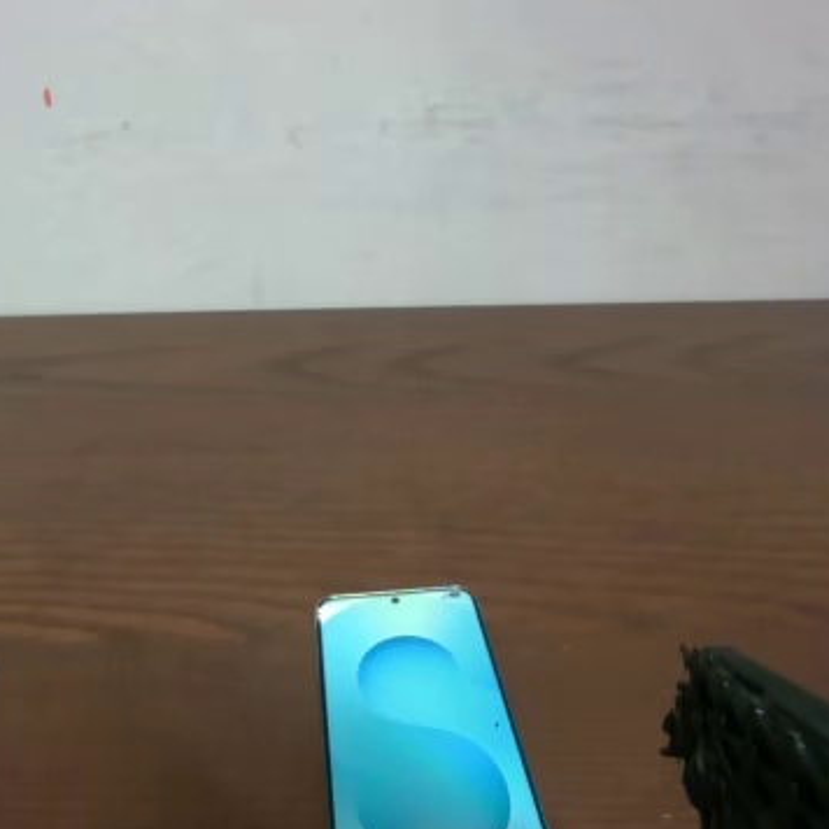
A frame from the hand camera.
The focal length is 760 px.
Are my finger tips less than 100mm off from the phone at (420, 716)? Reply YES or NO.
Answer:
NO.
